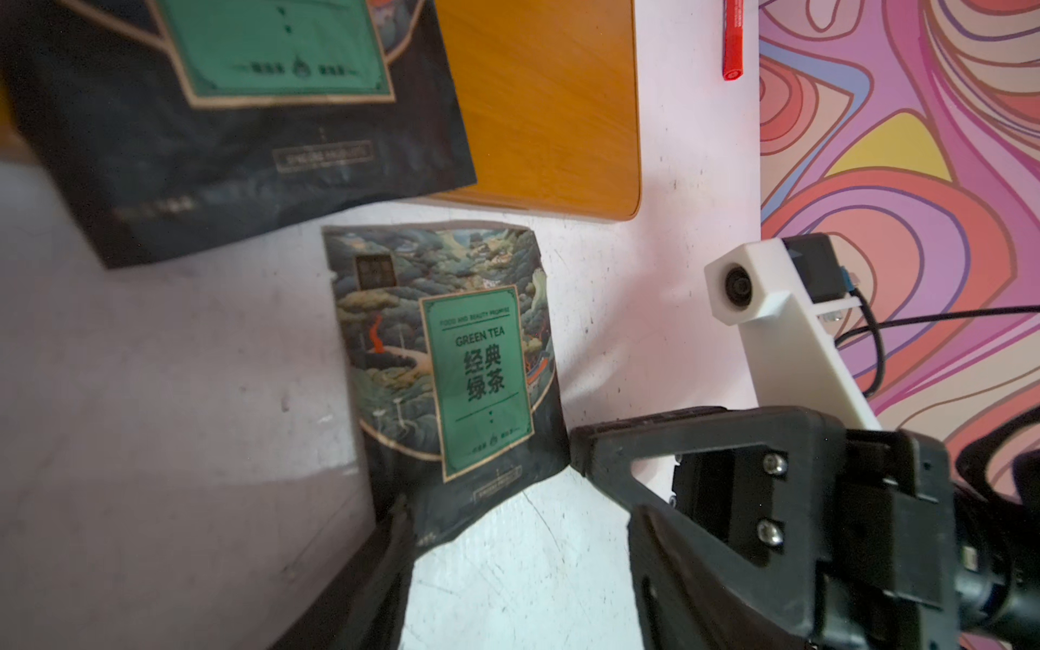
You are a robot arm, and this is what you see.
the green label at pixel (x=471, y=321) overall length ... 5.1cm
